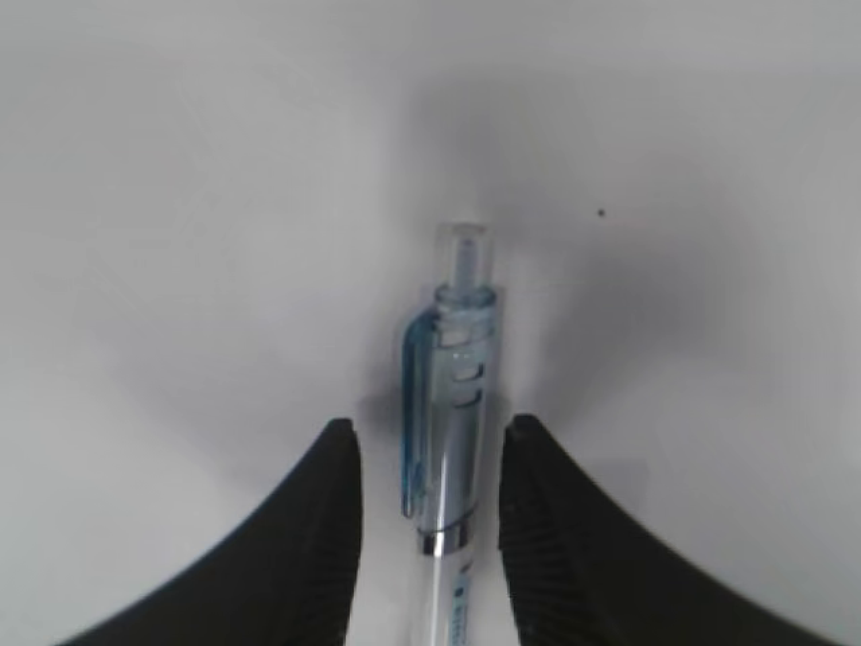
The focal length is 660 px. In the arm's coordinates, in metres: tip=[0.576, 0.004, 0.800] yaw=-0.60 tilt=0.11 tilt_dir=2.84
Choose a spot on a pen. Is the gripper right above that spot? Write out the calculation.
Pen: pixel (455, 403)
Where the gripper would land: (426, 436)
Gap right in the picture ≈ 0.005 m
Gap up in the picture ≈ 0.008 m
Picture right, in the arm's axes = (cos(yaw), sin(yaw)) = (cos(-0.60), sin(-0.60)) = (0.825, -0.565)
Picture up, in the arm's axes = (-sin(yaw), cos(yaw)) = (0.565, 0.825)
Move = gap right × picture right + gap up × picture up = 0.005 × (0.825, -0.565) + 0.008 × (0.565, 0.825) = (0.009, 0.004) m
New position = tip + move = (0.576, 0.004) + (0.009, 0.004) = (0.585, 0.008) m
Distance to move = √(0.009² + 0.004²) = 0.010 m
Lined up (within 0.02 m)? 0.010 < 0.02, so yes
